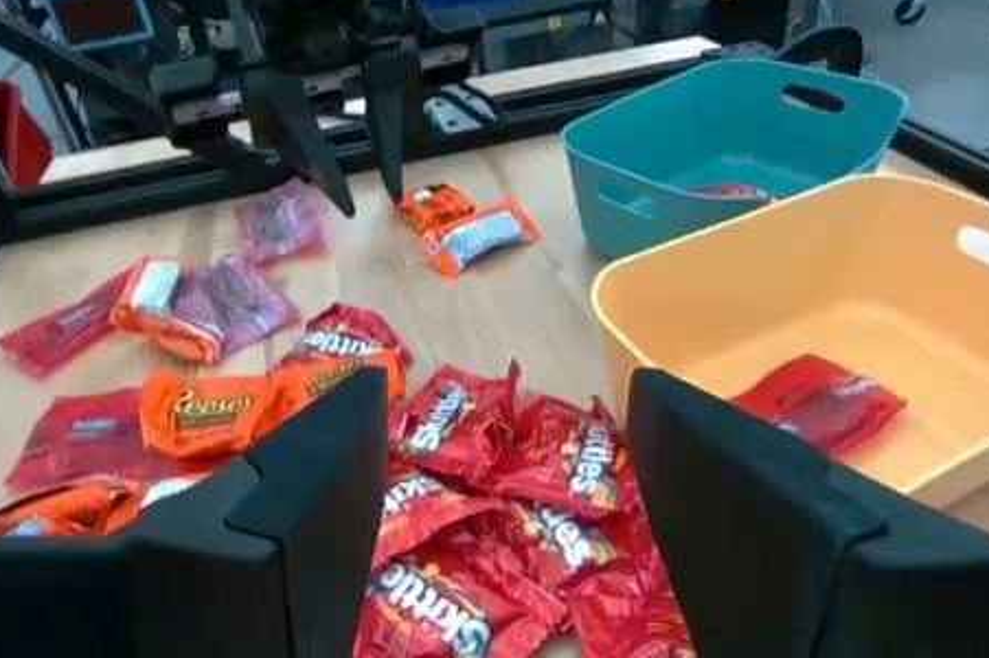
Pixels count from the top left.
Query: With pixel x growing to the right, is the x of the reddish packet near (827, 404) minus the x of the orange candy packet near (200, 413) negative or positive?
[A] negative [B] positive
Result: [B] positive
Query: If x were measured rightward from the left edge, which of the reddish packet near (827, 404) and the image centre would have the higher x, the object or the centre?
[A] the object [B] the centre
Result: [A] the object
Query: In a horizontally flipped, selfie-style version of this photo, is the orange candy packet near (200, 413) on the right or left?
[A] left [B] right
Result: [B] right
